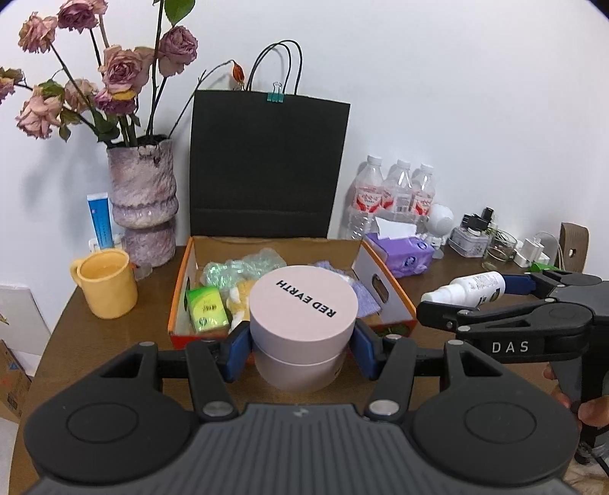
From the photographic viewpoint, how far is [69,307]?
1.215 ft

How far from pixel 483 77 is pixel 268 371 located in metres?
0.820

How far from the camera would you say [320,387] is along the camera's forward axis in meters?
0.138

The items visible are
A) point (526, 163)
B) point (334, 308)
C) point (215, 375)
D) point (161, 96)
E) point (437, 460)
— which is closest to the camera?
point (437, 460)

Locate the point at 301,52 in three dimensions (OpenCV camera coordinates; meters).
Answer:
(-0.001, -0.395, 0.450)

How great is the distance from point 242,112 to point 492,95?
2.187 feet

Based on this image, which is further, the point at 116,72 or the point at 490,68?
the point at 490,68

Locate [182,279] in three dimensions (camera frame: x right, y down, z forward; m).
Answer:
(-0.170, 0.034, 0.379)

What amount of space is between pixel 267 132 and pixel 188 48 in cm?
18.8

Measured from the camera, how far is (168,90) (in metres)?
0.437

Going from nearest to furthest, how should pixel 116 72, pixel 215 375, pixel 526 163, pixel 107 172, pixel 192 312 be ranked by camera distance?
pixel 215 375 < pixel 116 72 < pixel 192 312 < pixel 107 172 < pixel 526 163

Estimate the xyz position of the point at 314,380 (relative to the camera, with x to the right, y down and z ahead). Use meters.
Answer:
(0.006, 0.061, 0.131)

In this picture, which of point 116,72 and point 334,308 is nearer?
point 334,308

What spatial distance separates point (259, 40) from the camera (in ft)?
1.391

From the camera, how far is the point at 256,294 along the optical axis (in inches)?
5.35

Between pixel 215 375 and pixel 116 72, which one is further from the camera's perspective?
pixel 116 72

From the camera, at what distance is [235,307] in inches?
14.65

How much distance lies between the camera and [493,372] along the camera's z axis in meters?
0.069

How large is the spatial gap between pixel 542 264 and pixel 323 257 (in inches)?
30.53

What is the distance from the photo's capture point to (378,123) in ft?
1.843

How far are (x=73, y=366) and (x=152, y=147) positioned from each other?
359 mm

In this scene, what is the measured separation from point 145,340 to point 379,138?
0.602 meters

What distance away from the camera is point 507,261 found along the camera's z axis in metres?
0.745
